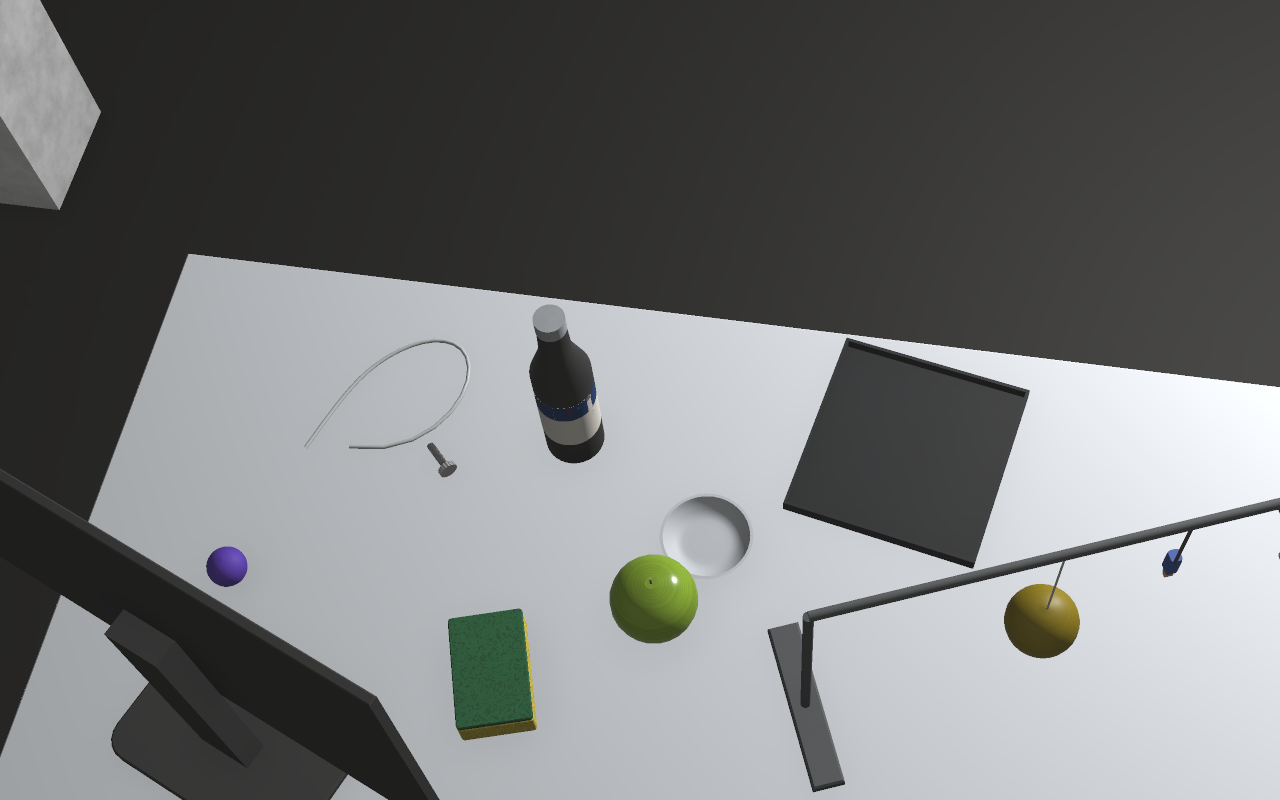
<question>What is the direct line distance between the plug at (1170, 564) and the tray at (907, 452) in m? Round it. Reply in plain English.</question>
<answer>My estimate is 0.3 m.</answer>
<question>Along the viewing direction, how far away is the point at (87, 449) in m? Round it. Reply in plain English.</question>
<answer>About 2.9 m from the camera.</answer>
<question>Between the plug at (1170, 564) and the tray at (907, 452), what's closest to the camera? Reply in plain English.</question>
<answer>The plug is closest.</answer>
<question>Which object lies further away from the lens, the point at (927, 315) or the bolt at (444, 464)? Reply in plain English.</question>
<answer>My answer is the point at (927, 315).</answer>
